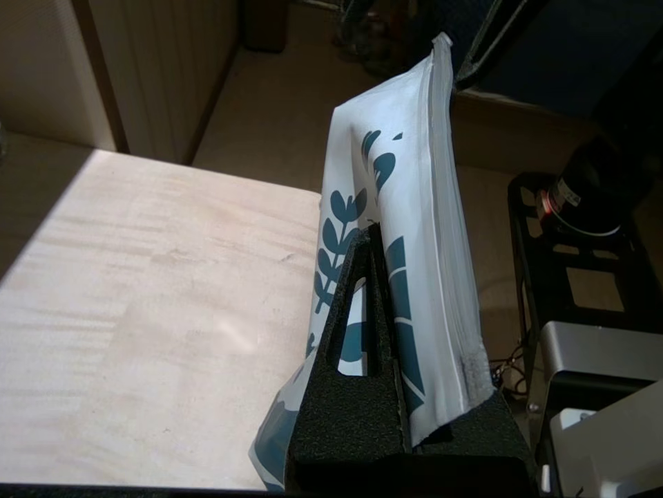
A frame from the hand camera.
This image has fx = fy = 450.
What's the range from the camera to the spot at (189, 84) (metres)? It's roughly 1.46 m from the lens.
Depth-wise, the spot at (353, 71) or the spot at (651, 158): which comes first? Going with the spot at (651, 158).
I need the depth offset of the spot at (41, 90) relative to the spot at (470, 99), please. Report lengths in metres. Close to -1.09 m.
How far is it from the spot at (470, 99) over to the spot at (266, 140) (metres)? I get 0.73 m.
